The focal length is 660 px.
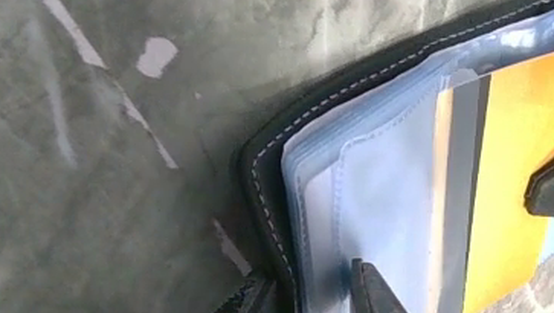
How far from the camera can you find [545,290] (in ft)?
0.830

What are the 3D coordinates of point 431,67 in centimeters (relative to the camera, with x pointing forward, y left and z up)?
(15.1, -3.6, 2.0)

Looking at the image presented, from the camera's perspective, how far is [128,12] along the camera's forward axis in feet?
0.357

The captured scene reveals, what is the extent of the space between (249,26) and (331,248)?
0.052 meters

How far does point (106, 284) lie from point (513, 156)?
11.3 centimetres

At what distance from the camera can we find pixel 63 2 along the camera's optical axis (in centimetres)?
10.2

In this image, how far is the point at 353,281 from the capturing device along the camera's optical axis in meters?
0.141

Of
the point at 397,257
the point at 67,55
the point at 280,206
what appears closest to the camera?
the point at 67,55

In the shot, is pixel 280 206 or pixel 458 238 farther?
pixel 458 238

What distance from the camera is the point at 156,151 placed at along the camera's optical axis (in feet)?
0.398

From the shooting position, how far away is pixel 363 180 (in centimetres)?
14.5

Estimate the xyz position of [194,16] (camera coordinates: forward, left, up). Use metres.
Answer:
(0.116, 0.014, 0.024)

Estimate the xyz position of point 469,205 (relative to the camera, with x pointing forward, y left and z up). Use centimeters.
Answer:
(17.6, -5.3, -1.3)

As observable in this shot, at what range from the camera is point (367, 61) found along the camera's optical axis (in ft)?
0.468

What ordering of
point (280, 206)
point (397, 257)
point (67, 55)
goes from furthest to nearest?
point (397, 257)
point (280, 206)
point (67, 55)

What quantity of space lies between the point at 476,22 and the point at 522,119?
1.31 inches

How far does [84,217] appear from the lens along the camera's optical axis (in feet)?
0.388

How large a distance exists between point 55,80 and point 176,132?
0.079 ft

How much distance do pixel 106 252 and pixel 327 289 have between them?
2.00 inches

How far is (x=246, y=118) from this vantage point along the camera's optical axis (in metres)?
0.131

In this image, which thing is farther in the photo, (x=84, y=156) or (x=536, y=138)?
(x=536, y=138)

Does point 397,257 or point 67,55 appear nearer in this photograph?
point 67,55

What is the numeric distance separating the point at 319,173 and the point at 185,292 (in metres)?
0.038
